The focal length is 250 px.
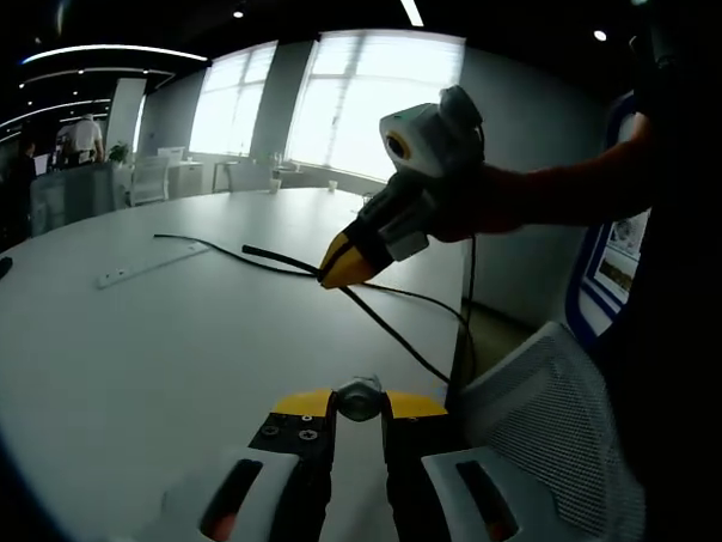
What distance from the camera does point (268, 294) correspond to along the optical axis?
1.394ft

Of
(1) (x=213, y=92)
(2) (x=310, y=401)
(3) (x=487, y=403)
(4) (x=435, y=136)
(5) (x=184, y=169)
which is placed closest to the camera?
(2) (x=310, y=401)

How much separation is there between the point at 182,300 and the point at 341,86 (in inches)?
117.07

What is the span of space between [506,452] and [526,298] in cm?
244.6

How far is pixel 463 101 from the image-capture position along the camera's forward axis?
0.142m

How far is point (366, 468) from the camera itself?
18.8cm

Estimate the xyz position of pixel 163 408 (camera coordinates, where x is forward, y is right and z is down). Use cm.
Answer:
(17.2, -20.5, 14.1)

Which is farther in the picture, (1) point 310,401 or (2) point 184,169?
(2) point 184,169

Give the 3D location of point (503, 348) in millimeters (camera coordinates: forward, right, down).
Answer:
(1845, 1224, 655)

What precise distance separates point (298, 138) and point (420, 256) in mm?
2687

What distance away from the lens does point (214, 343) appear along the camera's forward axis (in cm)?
28.5

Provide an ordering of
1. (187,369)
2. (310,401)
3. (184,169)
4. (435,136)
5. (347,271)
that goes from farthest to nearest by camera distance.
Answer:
1. (184,169)
2. (187,369)
3. (347,271)
4. (435,136)
5. (310,401)

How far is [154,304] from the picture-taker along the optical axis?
305mm

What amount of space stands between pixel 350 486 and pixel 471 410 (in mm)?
193

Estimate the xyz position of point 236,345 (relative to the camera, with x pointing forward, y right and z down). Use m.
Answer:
(0.297, -0.166, 0.097)

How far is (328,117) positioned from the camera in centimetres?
254.2

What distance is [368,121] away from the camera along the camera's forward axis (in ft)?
7.782

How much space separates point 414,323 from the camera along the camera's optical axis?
0.452 metres

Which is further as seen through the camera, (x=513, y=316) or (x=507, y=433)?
(x=513, y=316)

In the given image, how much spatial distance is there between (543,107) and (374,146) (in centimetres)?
181.8

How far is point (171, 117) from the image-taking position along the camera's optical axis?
3.542m

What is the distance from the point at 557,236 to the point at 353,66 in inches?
110.71

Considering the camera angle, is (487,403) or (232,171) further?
(232,171)
